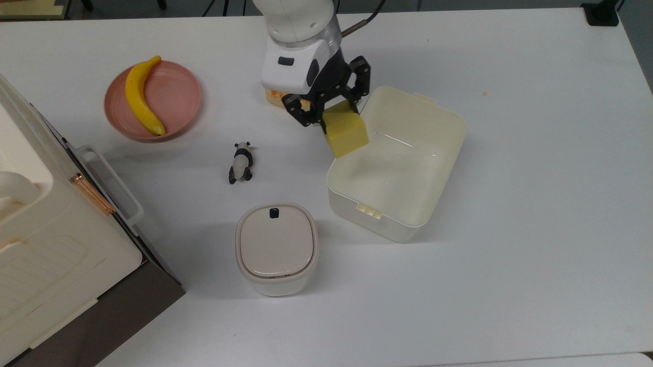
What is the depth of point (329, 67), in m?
0.60
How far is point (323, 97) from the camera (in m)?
0.66
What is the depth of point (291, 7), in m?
0.50
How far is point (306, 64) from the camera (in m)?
0.54
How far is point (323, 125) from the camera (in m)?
0.73
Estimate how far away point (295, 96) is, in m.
0.67
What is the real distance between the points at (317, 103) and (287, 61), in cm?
13.1
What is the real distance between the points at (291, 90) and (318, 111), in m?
0.14
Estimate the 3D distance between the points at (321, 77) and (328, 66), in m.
0.02
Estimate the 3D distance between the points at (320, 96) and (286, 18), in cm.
16.4
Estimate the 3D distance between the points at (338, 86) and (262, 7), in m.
0.19
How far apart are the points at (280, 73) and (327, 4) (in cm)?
9.8
